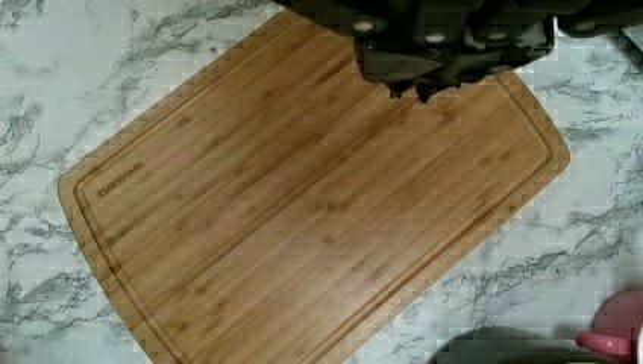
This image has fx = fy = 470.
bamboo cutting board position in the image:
(304, 205)
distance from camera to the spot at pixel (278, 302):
415 millimetres
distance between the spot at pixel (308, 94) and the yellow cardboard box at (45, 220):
No yellow cardboard box in this image
